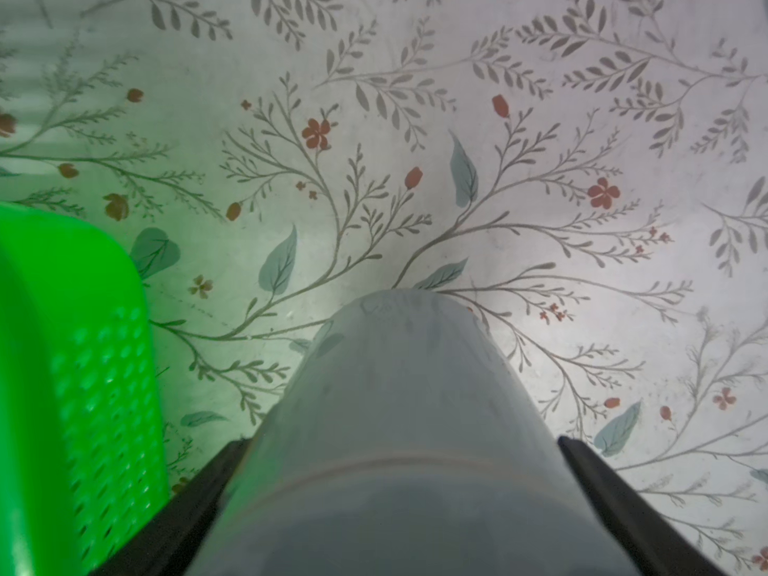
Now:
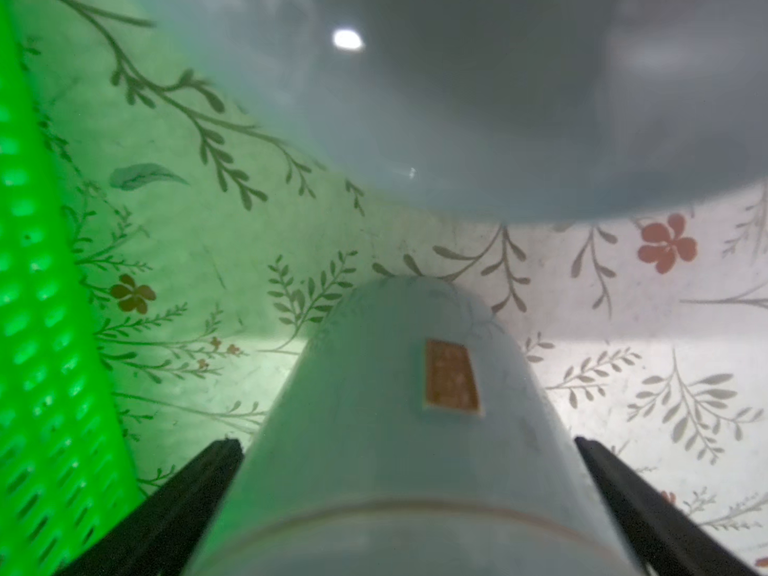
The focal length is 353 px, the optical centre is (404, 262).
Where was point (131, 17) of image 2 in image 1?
[206, 337]
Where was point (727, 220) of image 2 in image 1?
[561, 428]
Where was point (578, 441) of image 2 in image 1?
on the gripper
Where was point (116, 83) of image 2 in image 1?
[193, 370]
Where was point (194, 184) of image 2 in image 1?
[235, 423]
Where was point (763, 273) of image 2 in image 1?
hidden
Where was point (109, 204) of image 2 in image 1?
[179, 436]
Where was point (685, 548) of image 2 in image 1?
on the gripper
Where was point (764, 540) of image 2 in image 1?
out of view
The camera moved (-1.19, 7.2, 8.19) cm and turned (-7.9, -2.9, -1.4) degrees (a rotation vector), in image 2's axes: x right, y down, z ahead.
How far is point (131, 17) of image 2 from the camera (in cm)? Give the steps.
Same point in image 1: (206, 337)
Lens distortion: small, but non-square pixels can throw off triangulation
Depth ≈ 9.9 cm
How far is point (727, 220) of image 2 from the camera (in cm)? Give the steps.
Same point in image 1: (561, 428)
Lens distortion: small, but non-square pixels can throw off triangulation
Depth ≈ 11.4 cm
